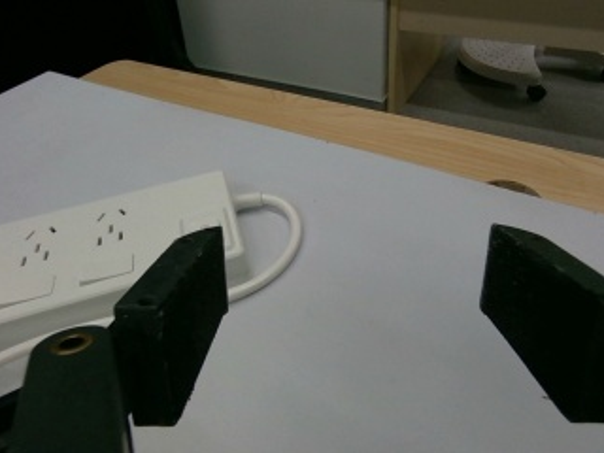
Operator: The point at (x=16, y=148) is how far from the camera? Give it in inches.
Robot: 15.6 inches.
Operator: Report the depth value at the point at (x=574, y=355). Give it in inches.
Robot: 2.8 inches.
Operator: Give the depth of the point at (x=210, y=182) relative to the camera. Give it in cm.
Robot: 28.5 centimeters.
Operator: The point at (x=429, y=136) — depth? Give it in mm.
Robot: 377 millimeters.
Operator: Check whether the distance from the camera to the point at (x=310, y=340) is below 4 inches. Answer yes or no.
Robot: No.
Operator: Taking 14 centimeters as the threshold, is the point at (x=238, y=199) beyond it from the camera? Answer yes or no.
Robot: Yes.
